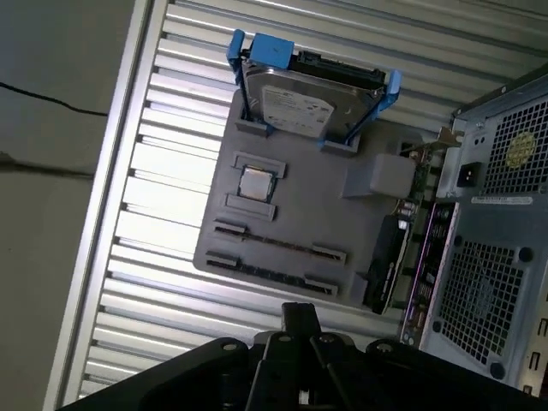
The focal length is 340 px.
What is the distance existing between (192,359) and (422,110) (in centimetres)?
37.5

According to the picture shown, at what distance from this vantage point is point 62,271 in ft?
3.54

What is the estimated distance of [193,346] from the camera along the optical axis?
0.38 meters

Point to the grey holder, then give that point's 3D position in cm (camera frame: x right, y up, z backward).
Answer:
(317, 215), at (4.7, -0.6, -37.3)

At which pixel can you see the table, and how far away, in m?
(163,197), 0.379 m

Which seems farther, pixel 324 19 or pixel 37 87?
pixel 37 87

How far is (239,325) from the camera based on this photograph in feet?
1.25

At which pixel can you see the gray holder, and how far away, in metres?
[300,215], 0.372 metres

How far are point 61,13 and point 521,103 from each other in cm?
135.7

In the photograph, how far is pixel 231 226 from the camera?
0.35m

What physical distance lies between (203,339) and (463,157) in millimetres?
350

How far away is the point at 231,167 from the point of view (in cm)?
37.0

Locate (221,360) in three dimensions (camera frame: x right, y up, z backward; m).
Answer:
(-0.016, -0.044, -0.099)

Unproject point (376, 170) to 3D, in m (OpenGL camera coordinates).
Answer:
(0.072, 0.027, -0.239)

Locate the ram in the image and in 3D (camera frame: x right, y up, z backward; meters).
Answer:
(278, 245), at (0.004, -0.039, -0.371)

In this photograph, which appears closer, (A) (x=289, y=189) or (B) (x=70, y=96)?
(A) (x=289, y=189)

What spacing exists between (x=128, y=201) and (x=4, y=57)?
115.0cm

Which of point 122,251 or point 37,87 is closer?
point 122,251

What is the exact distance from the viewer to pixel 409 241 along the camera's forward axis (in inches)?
11.86

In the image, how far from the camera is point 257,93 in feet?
0.89

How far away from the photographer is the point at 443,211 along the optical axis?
34.7 centimetres
